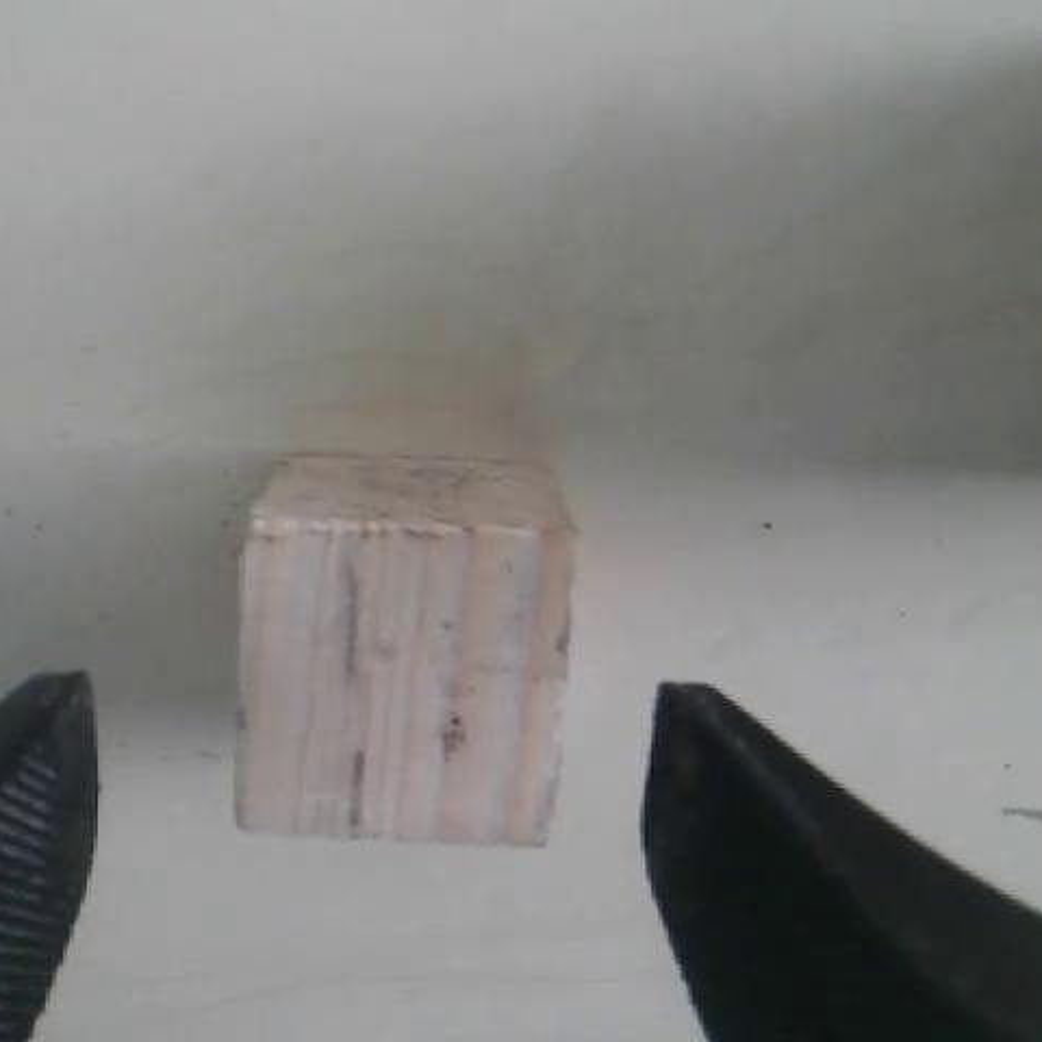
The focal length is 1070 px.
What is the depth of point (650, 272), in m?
0.19
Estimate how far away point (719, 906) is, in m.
0.10
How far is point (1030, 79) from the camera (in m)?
0.18
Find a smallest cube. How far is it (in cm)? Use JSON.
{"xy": [407, 585], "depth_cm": 15.5}
